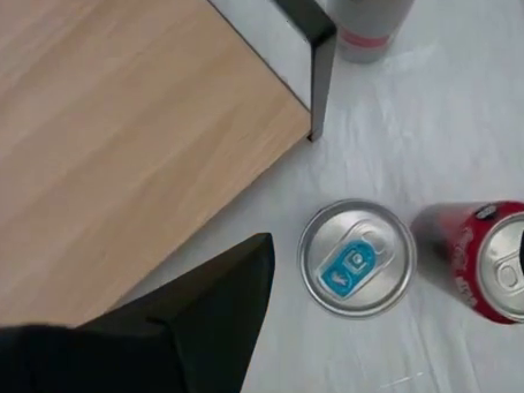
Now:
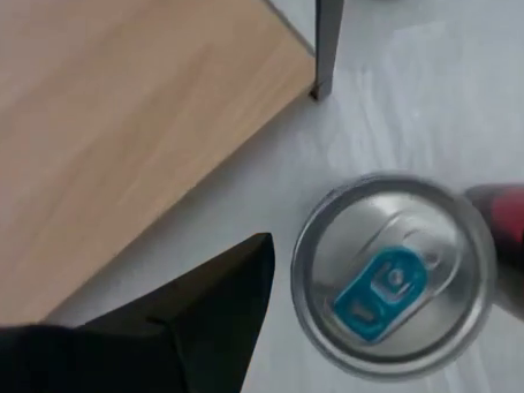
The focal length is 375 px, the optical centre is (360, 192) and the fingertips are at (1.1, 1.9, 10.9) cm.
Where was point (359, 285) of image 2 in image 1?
[336, 263]
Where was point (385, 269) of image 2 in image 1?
[351, 253]
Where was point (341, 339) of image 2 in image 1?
[327, 296]
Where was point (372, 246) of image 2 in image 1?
[344, 240]
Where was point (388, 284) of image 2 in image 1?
[353, 262]
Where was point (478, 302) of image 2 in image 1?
[408, 273]
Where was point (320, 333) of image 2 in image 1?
[314, 293]
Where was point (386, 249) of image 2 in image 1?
[352, 242]
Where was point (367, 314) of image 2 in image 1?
[342, 280]
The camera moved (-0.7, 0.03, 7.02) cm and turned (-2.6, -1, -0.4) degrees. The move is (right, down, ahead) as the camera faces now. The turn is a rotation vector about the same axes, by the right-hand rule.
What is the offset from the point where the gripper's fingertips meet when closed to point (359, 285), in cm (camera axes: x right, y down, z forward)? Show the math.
Match in image 1: (336, 263)
Lens distortion: small
With the camera's turn undone = (336, 263) rotated by (2.6, 1, 0.4) degrees = (342, 245)
Parallax in y = 245 − 285 = -40 px
Pixels from centre = 245 − 192 = 53 px
Depth = (focal length × move down − pixels from centre × move ahead) / parallax = (375 × 0.03 − 53 × 7.02) / (-40) = (11.25 − 372.06) / (-40) = -360.81 / (-40) = 9.0 cm
Right of the camera = (x − centre x) × depth / focal length = (359 − 360) × 9.0 / 375 = 0.0 cm
Down from the camera = (y − centre y) × depth / focal length = (285 − 192) × 9.0 / 375 = 2.2 cm
Offset = (right, down, depth) − fingertips = (0.0, 2.2, 9.0) − (1.1, 1.9, 10.9) = (-1.1, 0.3, -1.9) cm
Is that point where the fingertips would close? yes
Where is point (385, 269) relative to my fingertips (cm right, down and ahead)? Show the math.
Match in image 1: (351, 253)
Lens distortion: small
With the camera's turn undone = (351, 253) rotated by (2.6, 1, 0.4) degrees = (357, 236)
Parallax in y = 236 − 269 = -33 px
Pixels from centre = 236 − 192 = 44 px
Depth = (focal length × move down − pixels from centre × move ahead) / parallax = (375 × 0.03 − 44 × 7.02) / (-33) = (11.25 − 308.88) / (-33) = -297.63 / (-33) = 9.0 cm
Right of the camera = (x − centre x) × depth / focal length = (385 − 360) × 9.0 / 375 = 0.6 cm
Down from the camera = (y − centre y) × depth / focal length = (269 − 192) × 9.0 / 375 = 1.8 cm
Offset = (right, down, depth) − fingertips = (0.6, 1.8, 9.0) − (1.1, 1.9, 10.9) = (-0.5, -0.1, -1.9) cm
Is that point where the fingertips would close? yes
